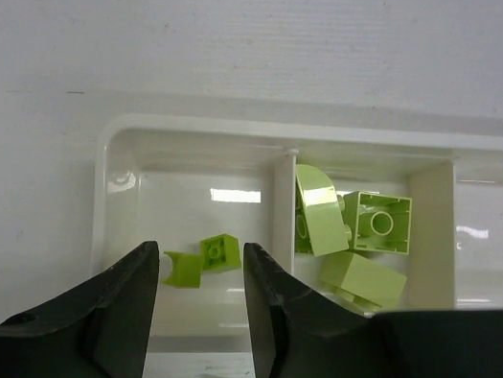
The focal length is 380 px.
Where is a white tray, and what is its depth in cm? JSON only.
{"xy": [181, 180], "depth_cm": 21.4}
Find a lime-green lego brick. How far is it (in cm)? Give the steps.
Position in the image: (377, 219)
Endpoints: (374, 250), (379, 195)
Size in pixels = sqrt((379 - 374)**2 + (250 - 195)**2) = 55 px
Real size ~ 3.0 cm
Distance = focal length * real size / size in pixels = 380 * 3.0 / 55 = 20.7 cm
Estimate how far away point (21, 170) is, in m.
0.210
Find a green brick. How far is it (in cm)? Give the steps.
Position in the image: (219, 249)
Endpoints: (218, 236), (222, 271)
Size in pixels = sqrt((222 - 218)**2 + (271 - 236)**2) = 35 px
Real size ~ 1.8 cm
Distance = focal length * real size / size in pixels = 380 * 1.8 / 35 = 19.5 cm
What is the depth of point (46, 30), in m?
0.217
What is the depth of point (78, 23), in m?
0.219
